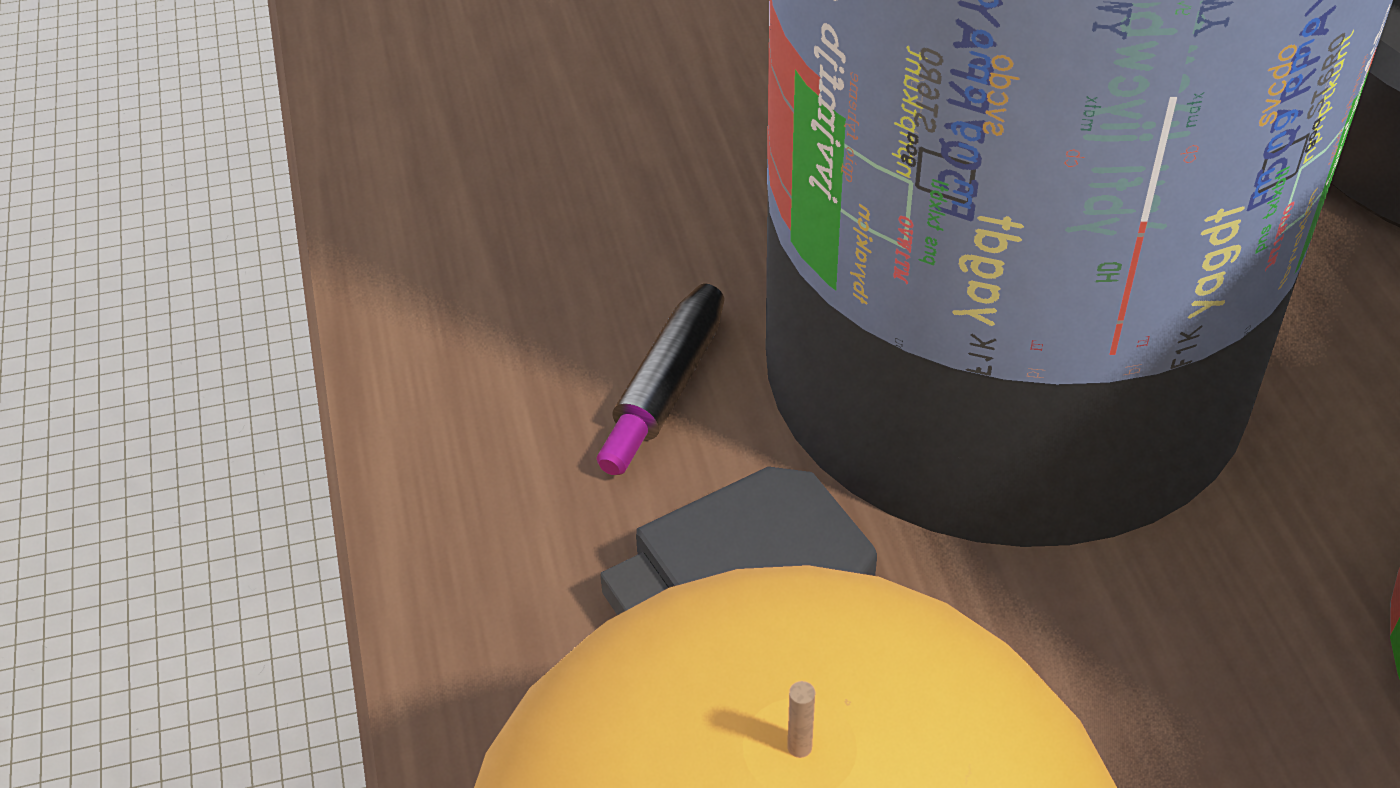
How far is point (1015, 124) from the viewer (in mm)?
211

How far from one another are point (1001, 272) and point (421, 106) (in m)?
0.168

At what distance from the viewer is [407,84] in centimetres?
36.2

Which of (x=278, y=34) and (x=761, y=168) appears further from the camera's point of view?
(x=278, y=34)

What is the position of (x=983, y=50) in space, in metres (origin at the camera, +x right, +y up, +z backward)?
(0.035, 0.043, -0.205)

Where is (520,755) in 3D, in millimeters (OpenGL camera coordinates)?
(-20, -39, -180)

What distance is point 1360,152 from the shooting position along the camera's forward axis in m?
0.317

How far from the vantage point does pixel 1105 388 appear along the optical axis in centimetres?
24.5

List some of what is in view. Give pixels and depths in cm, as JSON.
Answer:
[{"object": "plug", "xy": [662, 376], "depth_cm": 29.0}]

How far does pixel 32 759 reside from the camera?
1247 millimetres

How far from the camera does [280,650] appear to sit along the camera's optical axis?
1308mm

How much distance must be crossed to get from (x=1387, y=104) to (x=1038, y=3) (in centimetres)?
14.0

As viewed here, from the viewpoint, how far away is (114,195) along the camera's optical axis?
1682 mm

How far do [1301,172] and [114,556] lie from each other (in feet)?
4.234

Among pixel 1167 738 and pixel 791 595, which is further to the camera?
pixel 1167 738

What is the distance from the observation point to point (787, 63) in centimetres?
23.8

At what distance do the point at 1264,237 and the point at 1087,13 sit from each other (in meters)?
0.054

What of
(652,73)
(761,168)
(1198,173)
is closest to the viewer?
(1198,173)
